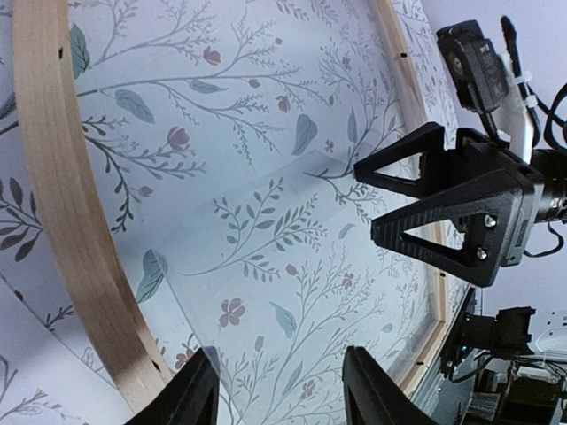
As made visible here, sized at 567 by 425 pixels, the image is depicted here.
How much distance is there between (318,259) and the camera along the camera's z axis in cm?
20.1

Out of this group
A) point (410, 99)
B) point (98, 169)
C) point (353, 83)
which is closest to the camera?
point (98, 169)

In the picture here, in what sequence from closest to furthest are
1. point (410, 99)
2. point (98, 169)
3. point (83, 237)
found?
point (83, 237), point (98, 169), point (410, 99)

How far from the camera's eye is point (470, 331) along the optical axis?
1.421 feet

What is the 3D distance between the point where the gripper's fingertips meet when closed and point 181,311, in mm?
63

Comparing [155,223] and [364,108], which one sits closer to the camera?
[155,223]

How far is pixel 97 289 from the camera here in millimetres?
88

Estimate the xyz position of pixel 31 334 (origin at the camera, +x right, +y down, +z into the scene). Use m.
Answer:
(-0.101, 0.051, 0.086)

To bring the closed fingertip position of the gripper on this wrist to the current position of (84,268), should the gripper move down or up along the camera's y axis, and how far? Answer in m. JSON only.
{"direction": "up", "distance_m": 0.032}

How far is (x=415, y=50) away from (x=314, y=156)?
30.6 centimetres

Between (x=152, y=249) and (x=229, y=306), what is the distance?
52 millimetres

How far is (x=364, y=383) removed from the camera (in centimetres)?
6.9

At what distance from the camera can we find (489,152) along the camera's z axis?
0.506ft

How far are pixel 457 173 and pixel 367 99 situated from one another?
0.349ft

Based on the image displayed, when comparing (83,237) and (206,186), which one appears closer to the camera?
(83,237)

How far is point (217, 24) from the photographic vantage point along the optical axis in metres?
0.152

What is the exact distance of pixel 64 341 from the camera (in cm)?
9.6

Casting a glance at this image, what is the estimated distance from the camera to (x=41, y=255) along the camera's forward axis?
93 mm

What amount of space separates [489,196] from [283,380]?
0.164 meters

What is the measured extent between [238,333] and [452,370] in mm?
458

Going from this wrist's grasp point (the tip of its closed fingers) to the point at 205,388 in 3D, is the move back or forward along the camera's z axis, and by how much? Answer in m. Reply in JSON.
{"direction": "back", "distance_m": 0.018}

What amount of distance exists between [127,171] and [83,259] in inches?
1.90

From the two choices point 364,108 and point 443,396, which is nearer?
point 364,108

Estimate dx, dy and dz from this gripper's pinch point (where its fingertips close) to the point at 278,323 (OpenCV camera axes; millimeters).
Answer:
(-2, 18, 82)

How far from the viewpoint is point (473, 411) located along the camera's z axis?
24.41 inches

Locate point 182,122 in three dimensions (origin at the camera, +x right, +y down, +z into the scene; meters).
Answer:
(-0.048, -0.042, 0.139)

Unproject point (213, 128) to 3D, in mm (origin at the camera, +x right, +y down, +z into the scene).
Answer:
(-35, -41, 150)
